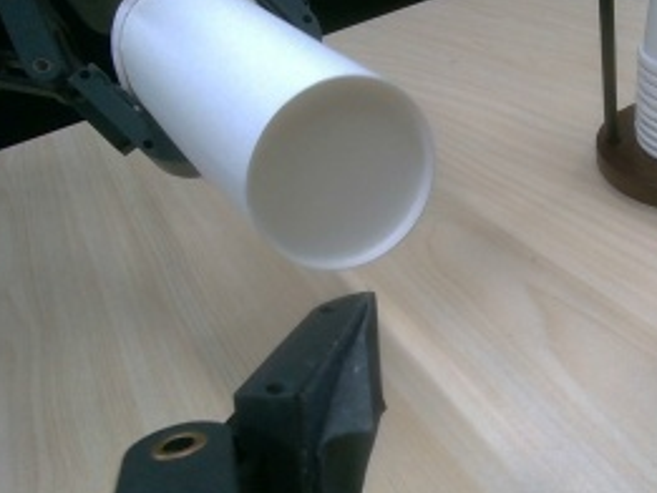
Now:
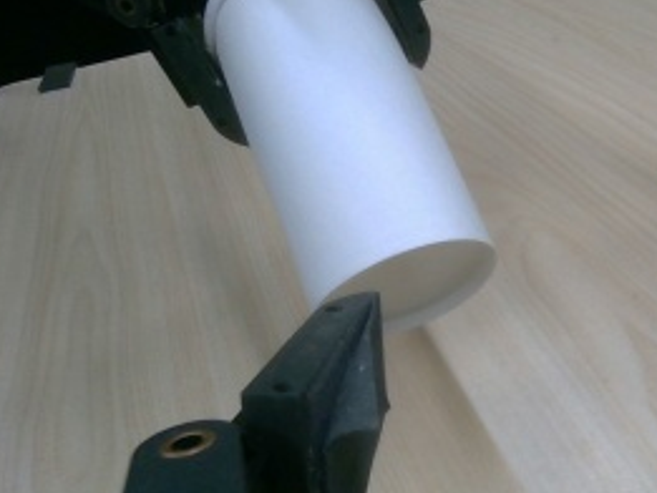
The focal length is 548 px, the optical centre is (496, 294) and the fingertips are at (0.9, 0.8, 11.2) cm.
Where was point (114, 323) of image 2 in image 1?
[36, 367]
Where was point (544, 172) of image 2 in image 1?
[446, 171]
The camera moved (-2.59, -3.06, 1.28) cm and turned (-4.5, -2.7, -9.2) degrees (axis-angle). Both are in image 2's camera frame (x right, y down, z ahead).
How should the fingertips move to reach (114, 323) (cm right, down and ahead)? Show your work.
Match in image 1: (36, 367)
Lens distortion: small
With the camera's turn undone = (36, 367) rotated by (4.5, 2.7, 9.2) degrees = (77, 253)
Disparity in y = 253 - 323 = -70 px
Pixels from centre = 253 - 294 = -41 px
Depth = (focal length * move down - pixels from centre * move ahead) / disparity = (548 * (-3.06) - (-41) * 1.28) / (-70) = (-1676.88 - (-52.48)) / (-70) = -1624.4 / (-70) = 23.2 cm
Right of the camera ~ -16.3 cm
Down from the camera ~ 1.2 cm
From the fingertips = (right, down, depth) - fingertips = (-16.3, 1.2, 23.2) - (0.9, 0.8, 11.2) = (-17.2, 0.4, 12.0) cm
Between the fingers? no
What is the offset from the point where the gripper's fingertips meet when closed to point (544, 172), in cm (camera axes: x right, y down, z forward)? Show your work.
Match in image 1: (446, 171)
Lens distortion: small
With the camera's turn undone = (446, 171) rotated by (4.5, 2.7, 9.2) degrees = (495, 121)
Disparity in y = 121 - 172 = -51 px
Pixels from centre = 121 - 294 = -173 px
Depth = (focal length * move down - pixels from centre * move ahead) / disparity = (548 * (-3.06) - (-173) * 1.28) / (-51) = (-1676.88 - (-221.44)) / (-51) = -1455.44 / (-51) = 28.5 cm
Right of the camera = (x - centre x) * depth / focal length = (544 - 496) * 28.5 / 548 = 2.5 cm
Down from the camera = (y - centre y) * depth / focal length = (172 - 294) * 28.5 / 548 = -6.3 cm
From the fingertips = (right, down, depth) - fingertips = (2.5, -6.3, 28.5) - (0.9, 0.8, 11.2) = (1.6, -7.1, 17.3) cm
Between the fingers? no
